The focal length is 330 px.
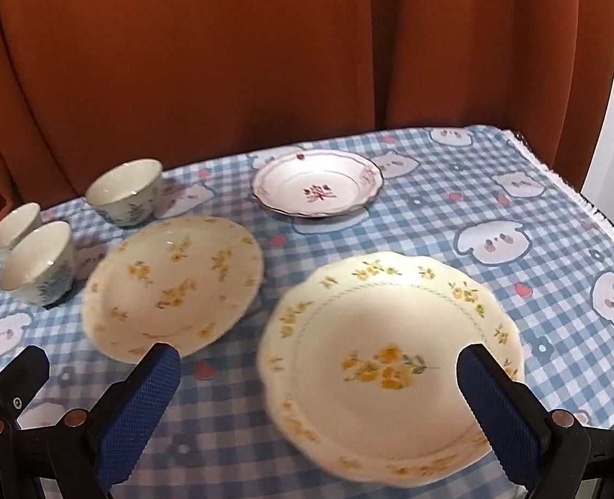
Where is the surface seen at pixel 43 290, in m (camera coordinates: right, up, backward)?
(-0.304, -0.046, -0.291)

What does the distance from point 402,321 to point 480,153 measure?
43.6 centimetres

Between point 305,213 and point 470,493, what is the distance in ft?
1.096

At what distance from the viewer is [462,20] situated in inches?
18.22

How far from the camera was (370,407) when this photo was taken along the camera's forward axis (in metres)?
0.235

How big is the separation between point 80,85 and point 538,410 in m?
0.638

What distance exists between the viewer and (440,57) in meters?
0.517

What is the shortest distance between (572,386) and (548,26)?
0.619 meters

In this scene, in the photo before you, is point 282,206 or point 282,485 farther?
point 282,206

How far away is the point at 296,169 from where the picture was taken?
49.8cm

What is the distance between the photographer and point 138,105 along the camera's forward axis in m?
0.468

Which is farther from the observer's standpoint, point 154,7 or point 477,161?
point 477,161

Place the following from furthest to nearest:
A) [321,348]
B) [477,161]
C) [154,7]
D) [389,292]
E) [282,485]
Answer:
[477,161]
[154,7]
[389,292]
[321,348]
[282,485]

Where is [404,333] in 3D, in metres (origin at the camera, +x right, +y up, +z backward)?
(0.087, -0.075, -0.282)

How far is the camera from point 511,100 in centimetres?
58.0

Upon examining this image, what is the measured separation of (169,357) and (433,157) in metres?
0.556

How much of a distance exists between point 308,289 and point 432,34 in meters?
0.518

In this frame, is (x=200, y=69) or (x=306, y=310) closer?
(x=306, y=310)

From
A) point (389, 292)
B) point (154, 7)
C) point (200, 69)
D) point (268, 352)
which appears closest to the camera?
point (268, 352)

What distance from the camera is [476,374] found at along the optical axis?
0.296 ft

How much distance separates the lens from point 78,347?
0.961 feet

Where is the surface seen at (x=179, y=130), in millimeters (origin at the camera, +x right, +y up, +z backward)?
(-222, 207, -521)

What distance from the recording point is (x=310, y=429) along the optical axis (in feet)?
0.691
